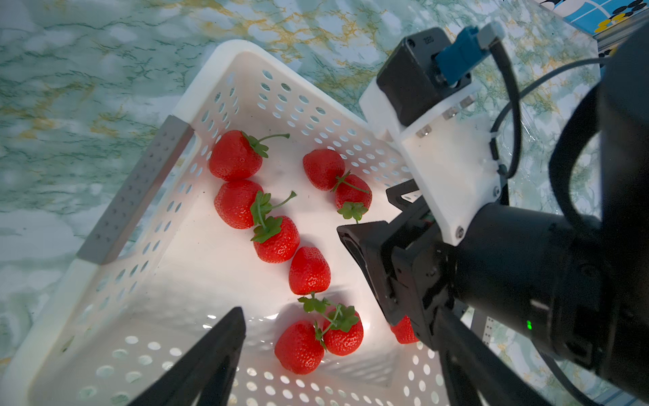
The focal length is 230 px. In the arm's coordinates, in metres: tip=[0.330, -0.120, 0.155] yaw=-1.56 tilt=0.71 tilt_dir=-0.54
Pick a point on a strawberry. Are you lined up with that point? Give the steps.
Strawberry: pixel (237, 153)
Going straight down, the gripper lands at: (276, 263)
Offset right in the picture ≈ -0.040 m
Offset up in the picture ≈ 0.092 m
Picture right, in the arm's axes = (cos(yaw), sin(yaw)) = (cos(-1.56), sin(-1.56)) = (0.011, -1.000)
Picture up, in the arm's axes = (-sin(yaw), cos(yaw)) = (1.000, 0.011)
Move = offset right × picture right + offset up × picture up = -0.040 × (0.011, -1.000) + 0.092 × (1.000, 0.011) = (0.092, 0.041) m
Target = tip + move = (0.330, -0.120) + (0.092, 0.041) = (0.422, -0.079) m
Distance to move = √(0.092² + 0.041²) = 0.101 m
Lined up (within 0.02 m)? 0.101 ≥ 0.02, so no
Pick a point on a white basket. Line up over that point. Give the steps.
White basket: pixel (129, 312)
Going straight down, the gripper lands at: (276, 263)
Offset right in the picture ≈ -0.113 m
Offset up in the picture ≈ -0.027 m
Picture right, in the arm's axes = (cos(yaw), sin(yaw)) = (cos(-1.56), sin(-1.56)) = (0.011, -1.000)
Picture up, in the arm's axes = (-sin(yaw), cos(yaw)) = (1.000, 0.011)
Move = offset right × picture right + offset up × picture up = -0.113 × (0.011, -1.000) + (-0.027) × (1.000, 0.011) = (-0.028, 0.113) m
Target = tip + move = (0.330, -0.120) + (-0.028, 0.113) = (0.302, -0.007) m
Distance to move = √((-0.028)² + 0.113²) = 0.116 m
Lined up already (within 0.02 m)? 0.116 ≥ 0.02, so no
